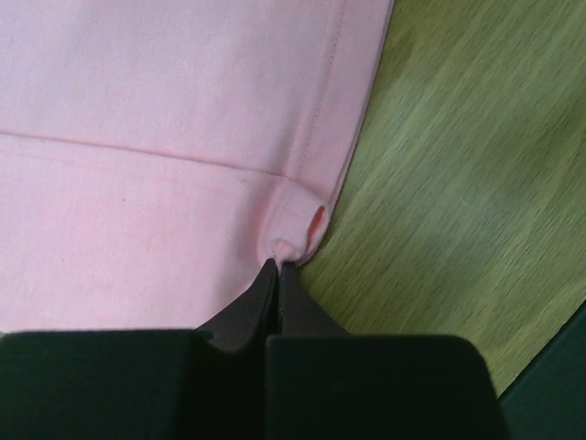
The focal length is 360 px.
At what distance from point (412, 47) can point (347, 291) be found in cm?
10.2

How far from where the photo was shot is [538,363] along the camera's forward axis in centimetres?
13.8

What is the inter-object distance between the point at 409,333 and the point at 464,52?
4.46 inches

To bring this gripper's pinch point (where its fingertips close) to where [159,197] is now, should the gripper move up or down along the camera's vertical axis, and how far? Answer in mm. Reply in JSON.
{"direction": "up", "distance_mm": 29}

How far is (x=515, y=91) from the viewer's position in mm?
136

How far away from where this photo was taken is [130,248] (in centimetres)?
16.5

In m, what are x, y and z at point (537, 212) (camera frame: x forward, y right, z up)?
(0.136, 0.092, 0.005)

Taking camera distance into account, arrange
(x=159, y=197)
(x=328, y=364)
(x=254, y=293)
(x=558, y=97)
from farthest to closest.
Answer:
(x=159, y=197)
(x=558, y=97)
(x=254, y=293)
(x=328, y=364)

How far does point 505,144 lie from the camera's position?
137mm

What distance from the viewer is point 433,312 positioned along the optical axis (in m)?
0.14

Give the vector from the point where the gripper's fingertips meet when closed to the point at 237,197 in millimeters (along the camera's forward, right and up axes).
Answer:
(4, -19, 28)

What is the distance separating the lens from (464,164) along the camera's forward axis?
14.0 centimetres

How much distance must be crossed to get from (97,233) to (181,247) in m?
0.04

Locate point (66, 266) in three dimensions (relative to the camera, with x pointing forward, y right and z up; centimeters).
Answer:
(17.2, -11.1, -2.0)

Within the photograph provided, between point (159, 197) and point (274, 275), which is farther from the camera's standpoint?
point (159, 197)

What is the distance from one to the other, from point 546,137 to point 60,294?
0.22 metres

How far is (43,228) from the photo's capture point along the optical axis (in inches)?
6.84

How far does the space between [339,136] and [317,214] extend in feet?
0.11

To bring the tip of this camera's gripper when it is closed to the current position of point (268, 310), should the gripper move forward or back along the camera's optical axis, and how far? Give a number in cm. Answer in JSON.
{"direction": "back", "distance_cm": 5.4}

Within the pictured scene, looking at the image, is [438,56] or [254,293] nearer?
[254,293]

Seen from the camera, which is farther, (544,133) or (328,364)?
(544,133)

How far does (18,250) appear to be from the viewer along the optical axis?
0.18 meters

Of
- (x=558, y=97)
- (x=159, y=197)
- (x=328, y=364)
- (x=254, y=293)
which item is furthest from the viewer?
(x=159, y=197)

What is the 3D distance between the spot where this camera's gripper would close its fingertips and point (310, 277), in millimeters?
14

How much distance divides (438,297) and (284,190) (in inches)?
3.01

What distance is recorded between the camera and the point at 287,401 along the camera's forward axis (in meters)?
0.03

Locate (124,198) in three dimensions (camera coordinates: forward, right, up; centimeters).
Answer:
(16.5, -7.9, 1.2)
